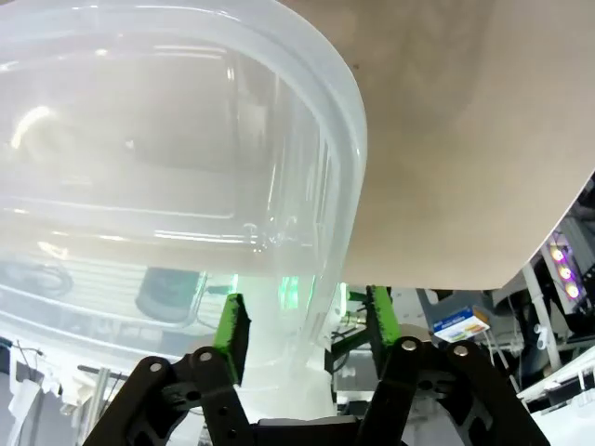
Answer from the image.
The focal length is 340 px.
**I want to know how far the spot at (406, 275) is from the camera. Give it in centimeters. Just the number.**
26.7

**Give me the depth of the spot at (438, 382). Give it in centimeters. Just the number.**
9.4

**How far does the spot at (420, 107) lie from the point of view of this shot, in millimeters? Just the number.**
159

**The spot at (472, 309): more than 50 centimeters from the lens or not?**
Yes.

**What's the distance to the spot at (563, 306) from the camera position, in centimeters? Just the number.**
121.1

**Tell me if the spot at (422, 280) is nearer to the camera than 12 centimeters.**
No.

